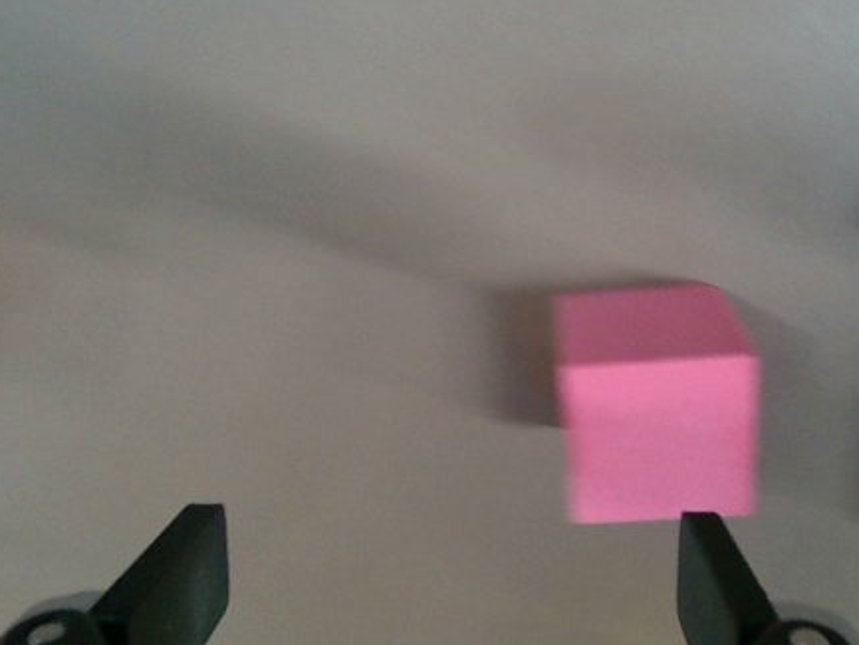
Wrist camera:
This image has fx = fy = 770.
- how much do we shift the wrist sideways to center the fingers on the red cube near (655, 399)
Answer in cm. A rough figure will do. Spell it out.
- right: six centimetres
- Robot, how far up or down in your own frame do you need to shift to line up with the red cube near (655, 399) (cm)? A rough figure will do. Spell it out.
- up: one centimetre
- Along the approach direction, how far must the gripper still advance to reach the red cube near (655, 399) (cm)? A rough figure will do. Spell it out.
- eight centimetres
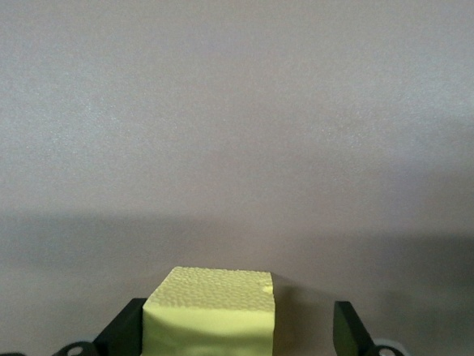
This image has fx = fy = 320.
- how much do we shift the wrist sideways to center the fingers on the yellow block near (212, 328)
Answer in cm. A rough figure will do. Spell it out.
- left: one centimetre
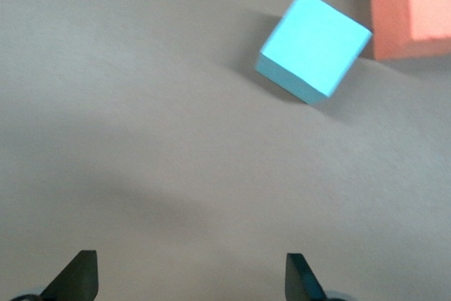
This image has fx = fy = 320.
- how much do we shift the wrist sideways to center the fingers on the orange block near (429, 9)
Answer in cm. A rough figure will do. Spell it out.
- right: seventeen centimetres
